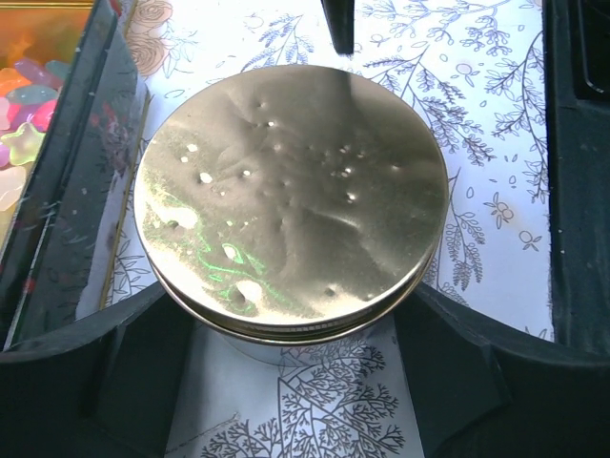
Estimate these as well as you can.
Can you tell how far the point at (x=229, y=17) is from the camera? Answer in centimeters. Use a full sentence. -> The distance between the lens and the point at (x=229, y=17) is 23.3 centimeters.
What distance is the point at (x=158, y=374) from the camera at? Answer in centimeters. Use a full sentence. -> From the lens, the point at (x=158, y=374) is about 10.8 centimeters away.
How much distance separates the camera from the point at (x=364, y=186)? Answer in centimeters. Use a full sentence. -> The point at (x=364, y=186) has a depth from the camera of 9.4 centimeters.
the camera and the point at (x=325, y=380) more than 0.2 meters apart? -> No.
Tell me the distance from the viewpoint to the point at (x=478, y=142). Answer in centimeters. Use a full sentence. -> Seen from the camera, the point at (x=478, y=142) lies at a depth of 18.9 centimeters.
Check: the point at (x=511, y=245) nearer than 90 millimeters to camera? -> No.
